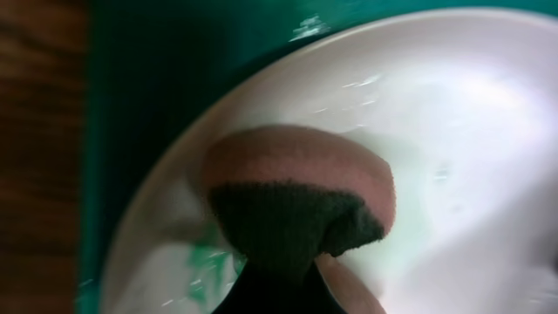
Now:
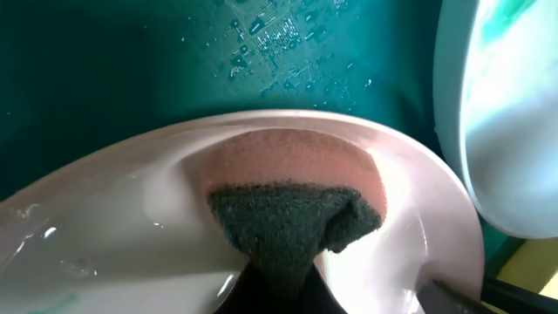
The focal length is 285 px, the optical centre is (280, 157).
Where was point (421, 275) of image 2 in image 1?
out of view
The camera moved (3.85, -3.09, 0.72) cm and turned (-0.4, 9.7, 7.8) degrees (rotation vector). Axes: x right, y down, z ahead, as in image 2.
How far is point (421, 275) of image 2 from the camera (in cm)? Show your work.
Match in image 1: out of view, so can't triangulate
Estimated depth ≈ 12.6 cm
